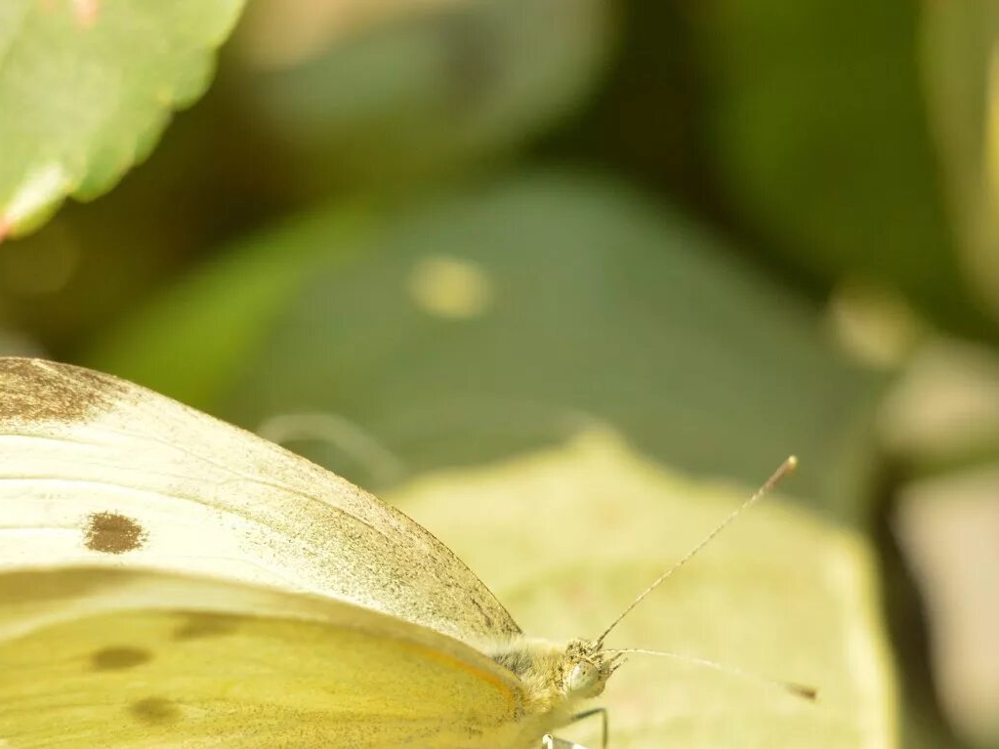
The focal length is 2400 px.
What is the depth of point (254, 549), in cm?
11.2
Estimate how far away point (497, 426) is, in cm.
13.5
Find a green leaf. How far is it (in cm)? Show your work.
Position in the image: (565, 341)
Edges: (210, 304), (878, 385)
Size in the image = √((878 − 210)² + (385 − 304)²) = 673 px
True size ≈ 4.0 cm
Depth = focal length × true size ÷ size in the image = 2400 × 4.0 ÷ 673 = 14.3 cm
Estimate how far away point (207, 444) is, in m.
0.111
